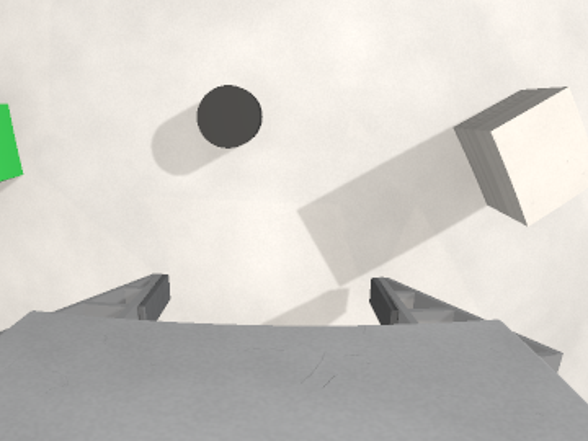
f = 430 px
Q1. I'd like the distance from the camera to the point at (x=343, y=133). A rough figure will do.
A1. 15 centimeters.

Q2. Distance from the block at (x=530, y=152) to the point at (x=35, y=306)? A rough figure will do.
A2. 20 centimeters.

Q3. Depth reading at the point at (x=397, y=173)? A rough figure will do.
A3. 15 centimeters.

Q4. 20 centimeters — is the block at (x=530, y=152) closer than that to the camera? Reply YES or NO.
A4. YES.

